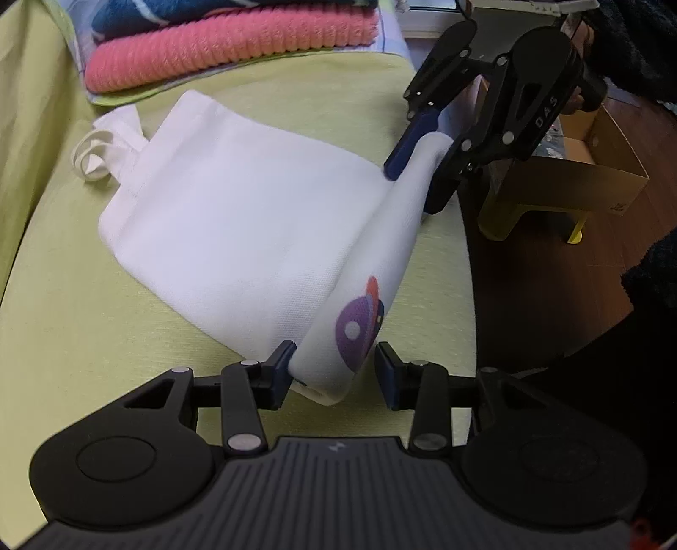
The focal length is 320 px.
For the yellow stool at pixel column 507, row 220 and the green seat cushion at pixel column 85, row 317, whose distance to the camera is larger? the yellow stool
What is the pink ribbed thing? It is a folded piece of soft fabric, possibly a towel.
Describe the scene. Two black grippers are holding a white fabric item with handles and a colourful print, folding it over on a yellow-green padded surface. Folded textiles, including a pink ribbed one, are stacked at the top. To the right, an open box and a yellow stool-like object are on or above a dark reddish-brown floor.
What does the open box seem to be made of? It seems to be made of brown cardboard.
